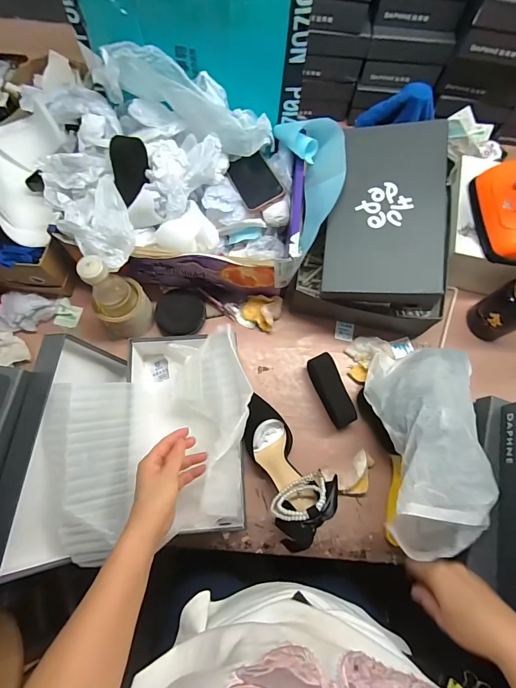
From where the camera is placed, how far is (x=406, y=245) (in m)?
0.555

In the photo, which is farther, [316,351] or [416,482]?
[316,351]

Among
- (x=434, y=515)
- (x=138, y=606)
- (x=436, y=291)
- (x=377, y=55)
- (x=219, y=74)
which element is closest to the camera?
(x=138, y=606)

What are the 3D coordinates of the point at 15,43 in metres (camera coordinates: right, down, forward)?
(-0.651, -0.804, 0.962)

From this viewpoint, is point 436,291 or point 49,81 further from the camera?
point 49,81

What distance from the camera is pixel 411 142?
1.930 feet

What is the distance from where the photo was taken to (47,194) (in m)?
0.579

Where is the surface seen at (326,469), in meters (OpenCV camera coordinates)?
(0.118, 0.216, 0.616)

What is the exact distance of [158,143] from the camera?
60.1 cm

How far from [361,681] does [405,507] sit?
0.219 metres

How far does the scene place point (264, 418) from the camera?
625 mm

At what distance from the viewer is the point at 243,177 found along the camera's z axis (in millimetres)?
740

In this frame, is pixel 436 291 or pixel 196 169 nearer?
pixel 436 291

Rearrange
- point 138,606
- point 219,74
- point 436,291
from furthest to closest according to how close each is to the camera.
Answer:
point 219,74
point 436,291
point 138,606

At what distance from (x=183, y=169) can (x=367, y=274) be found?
346 millimetres

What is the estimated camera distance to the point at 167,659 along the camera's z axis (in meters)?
0.364

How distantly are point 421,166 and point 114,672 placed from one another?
0.753m

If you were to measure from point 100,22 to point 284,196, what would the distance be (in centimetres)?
37.3

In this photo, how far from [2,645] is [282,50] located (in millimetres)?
1083

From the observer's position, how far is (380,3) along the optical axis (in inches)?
25.69

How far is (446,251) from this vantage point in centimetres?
64.2

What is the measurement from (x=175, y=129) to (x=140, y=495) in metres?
0.577

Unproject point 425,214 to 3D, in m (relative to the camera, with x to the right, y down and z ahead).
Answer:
(0.257, -0.199, 0.551)
